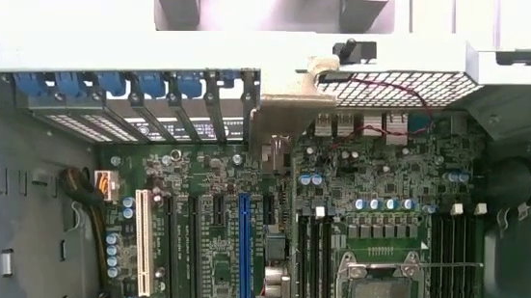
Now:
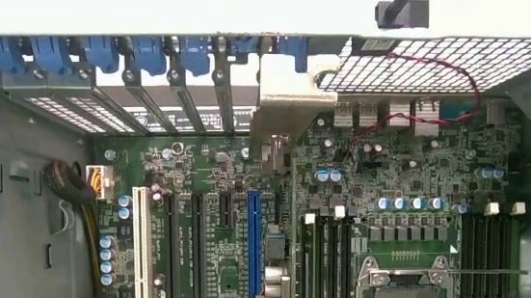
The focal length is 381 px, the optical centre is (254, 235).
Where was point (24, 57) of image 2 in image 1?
[47, 83]
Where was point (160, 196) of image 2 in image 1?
[160, 198]
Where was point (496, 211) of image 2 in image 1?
[461, 211]
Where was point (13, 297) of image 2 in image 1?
[34, 284]
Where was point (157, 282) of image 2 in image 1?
[158, 274]
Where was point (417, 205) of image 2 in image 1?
[391, 206]
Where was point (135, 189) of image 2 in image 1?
[138, 192]
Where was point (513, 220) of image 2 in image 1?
[476, 219]
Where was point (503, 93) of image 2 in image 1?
[463, 107]
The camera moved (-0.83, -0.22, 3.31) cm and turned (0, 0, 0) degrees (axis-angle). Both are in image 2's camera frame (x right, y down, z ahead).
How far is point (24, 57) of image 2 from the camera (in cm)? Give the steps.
Same point in image 1: (47, 83)
Lens distortion: small
Corrected for the turn = (47, 83) rotated by (0, 0, 0) degrees = (47, 83)
Parallax in y = 83 - 57 = 26 px
Pixels from centre = 83 - 235 = -152 px
Depth = (focal length · move down - pixels from centre · move ahead) / parallax = (381 · (-0.22) - (-152) · 3.31) / 26 = (-83.82 - (-503.12)) / 26 = 419.3 / 26 = 16.1 cm
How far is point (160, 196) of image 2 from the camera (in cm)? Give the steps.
Same point in image 1: (160, 198)
Lens distortion: small
Corrected for the turn = (160, 198) rotated by (0, 0, 0) degrees = (160, 198)
Parallax in y = 198 - 196 = 2 px, too small to triangulate
Depth by eye ≈ 27.2 cm
